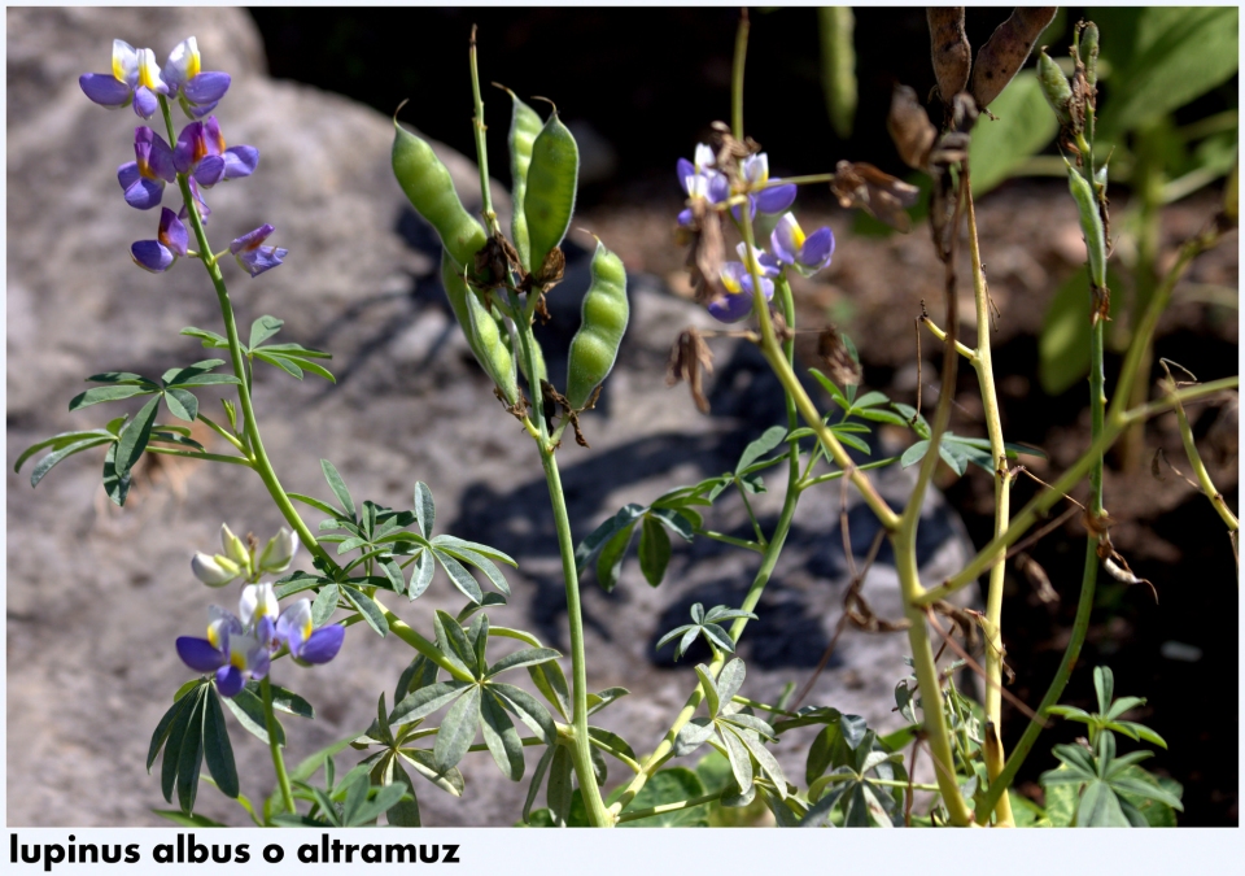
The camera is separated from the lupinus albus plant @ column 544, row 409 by 77.9 cm.
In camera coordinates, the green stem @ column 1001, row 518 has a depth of 79.1 cm.
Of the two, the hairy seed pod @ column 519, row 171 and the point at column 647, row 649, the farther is the point at column 647, row 649.
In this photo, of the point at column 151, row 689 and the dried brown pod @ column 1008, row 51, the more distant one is the point at column 151, row 689.
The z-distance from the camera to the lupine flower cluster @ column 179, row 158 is 74.0 cm.
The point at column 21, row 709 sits 120.6 cm from the camera.
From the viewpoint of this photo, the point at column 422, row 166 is 80.6 cm away.
